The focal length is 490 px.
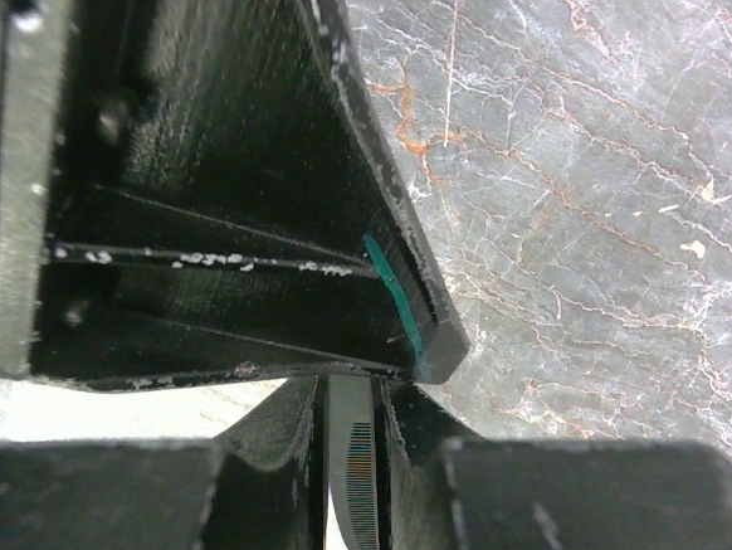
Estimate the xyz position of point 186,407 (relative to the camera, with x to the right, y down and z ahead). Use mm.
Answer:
(-96, 70, 259)

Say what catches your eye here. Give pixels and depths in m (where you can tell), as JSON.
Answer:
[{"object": "comb", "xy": [355, 495]}, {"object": "black case", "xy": [210, 230], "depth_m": 0.073}]

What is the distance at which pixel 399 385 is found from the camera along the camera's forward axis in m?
0.106

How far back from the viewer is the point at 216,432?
0.081 m

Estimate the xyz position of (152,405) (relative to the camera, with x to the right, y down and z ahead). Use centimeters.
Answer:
(-11.5, 7.0, 26.1)

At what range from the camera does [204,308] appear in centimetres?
8.3

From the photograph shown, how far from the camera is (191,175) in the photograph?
7.0 cm

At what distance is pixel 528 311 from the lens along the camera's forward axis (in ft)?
0.767

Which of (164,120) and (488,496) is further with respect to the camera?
(164,120)

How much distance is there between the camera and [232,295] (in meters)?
0.083

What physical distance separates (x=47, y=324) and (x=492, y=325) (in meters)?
0.201

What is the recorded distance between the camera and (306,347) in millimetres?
94

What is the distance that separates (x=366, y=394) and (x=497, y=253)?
13.1cm

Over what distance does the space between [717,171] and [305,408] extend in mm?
215

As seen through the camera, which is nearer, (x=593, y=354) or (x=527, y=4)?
(x=527, y=4)

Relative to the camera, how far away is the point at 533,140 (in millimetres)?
218

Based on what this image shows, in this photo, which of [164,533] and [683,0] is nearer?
[164,533]
